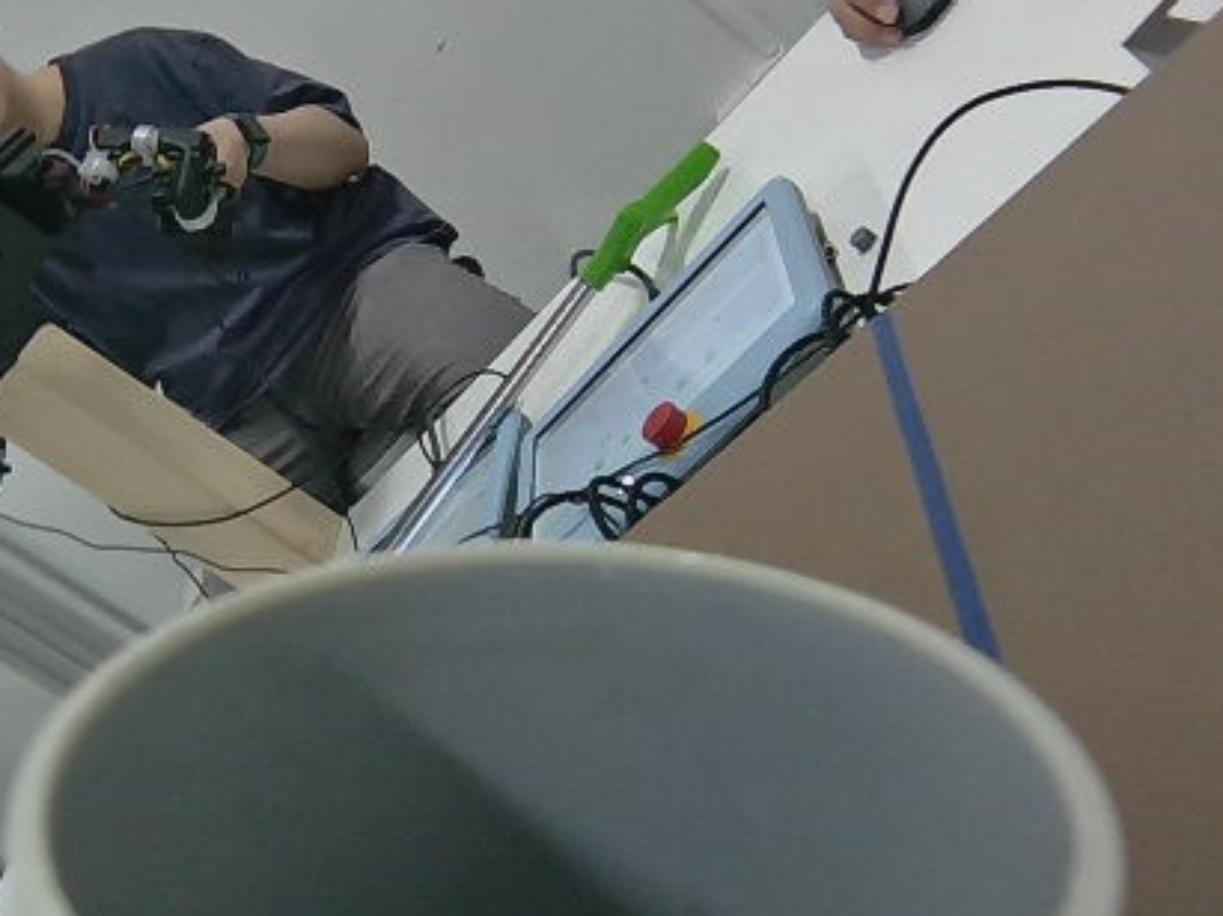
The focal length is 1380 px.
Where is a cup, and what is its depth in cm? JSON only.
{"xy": [525, 816], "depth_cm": 15.1}
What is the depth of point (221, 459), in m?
1.49
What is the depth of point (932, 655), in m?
0.13
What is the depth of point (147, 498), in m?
1.46
